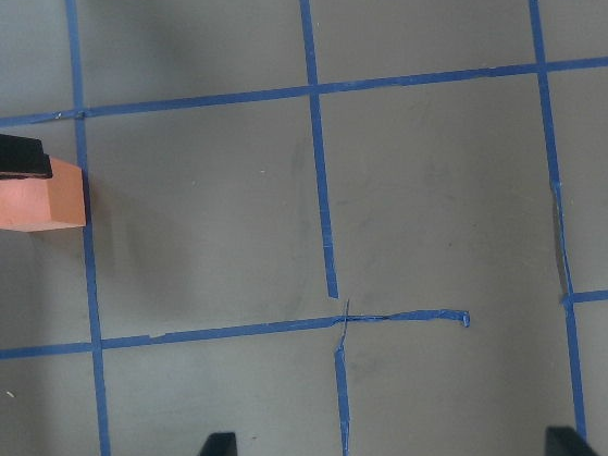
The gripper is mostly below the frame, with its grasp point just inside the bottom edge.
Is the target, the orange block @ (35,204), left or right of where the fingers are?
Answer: left
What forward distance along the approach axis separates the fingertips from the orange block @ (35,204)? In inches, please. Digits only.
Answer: 11.8
